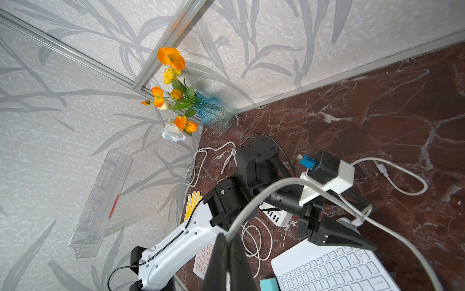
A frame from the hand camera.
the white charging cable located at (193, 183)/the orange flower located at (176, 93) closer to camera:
the orange flower
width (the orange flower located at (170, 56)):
0.047 m
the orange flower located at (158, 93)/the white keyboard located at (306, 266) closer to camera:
the white keyboard
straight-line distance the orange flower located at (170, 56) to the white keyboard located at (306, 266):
0.579 m
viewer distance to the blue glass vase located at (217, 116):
0.711 m
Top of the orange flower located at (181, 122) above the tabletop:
0.277 m
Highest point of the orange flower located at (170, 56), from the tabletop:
0.388 m
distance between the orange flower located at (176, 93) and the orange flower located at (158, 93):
0.091 m
